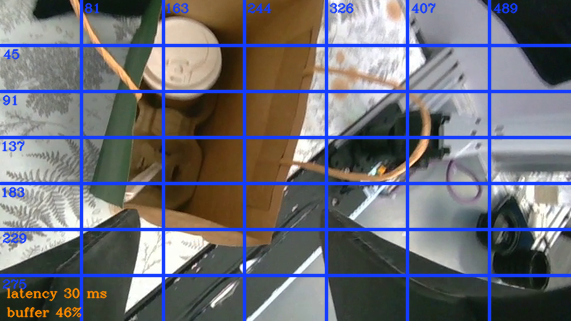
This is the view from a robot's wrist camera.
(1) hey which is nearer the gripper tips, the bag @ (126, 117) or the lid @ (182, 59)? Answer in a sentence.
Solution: In the comparison of the bag @ (126, 117) and the lid @ (182, 59), the gripper's nearest is the bag.
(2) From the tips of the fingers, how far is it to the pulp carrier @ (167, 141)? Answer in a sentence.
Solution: The pulp carrier @ (167, 141) is located 13.2 inches from the end effector's fingertips.
